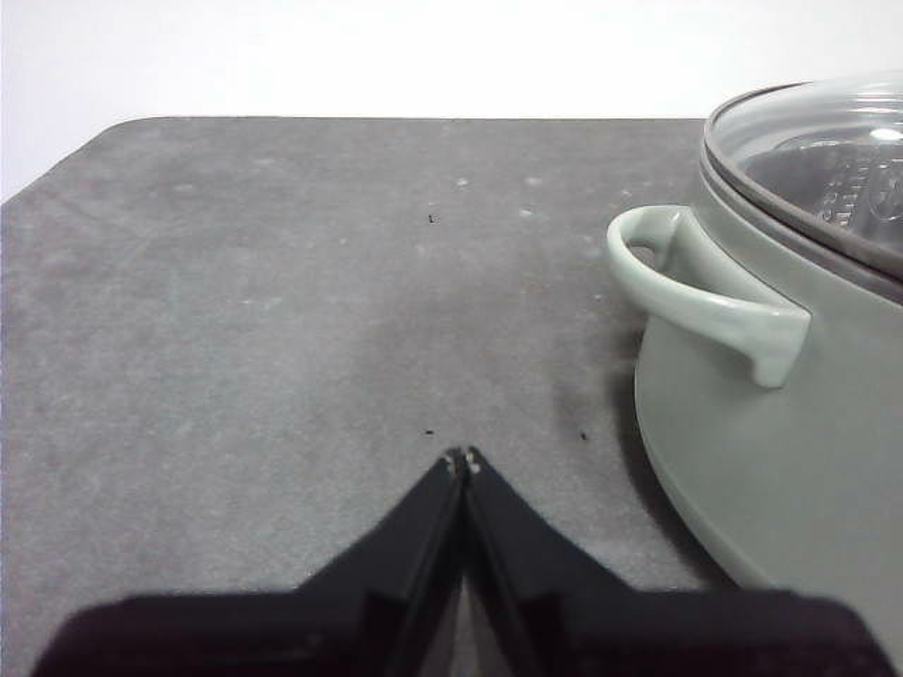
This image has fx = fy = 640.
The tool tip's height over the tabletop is eleven centimetres.
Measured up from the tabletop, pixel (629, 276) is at twelve centimetres.
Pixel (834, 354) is twelve centimetres above the tabletop.
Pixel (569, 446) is zero centimetres above the tabletop.
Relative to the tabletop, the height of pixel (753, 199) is fourteen centimetres.
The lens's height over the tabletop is twenty-one centimetres.
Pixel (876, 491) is nine centimetres above the tabletop.
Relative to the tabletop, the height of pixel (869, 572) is six centimetres.
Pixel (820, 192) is ten centimetres above the tabletop.
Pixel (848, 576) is six centimetres above the tabletop.
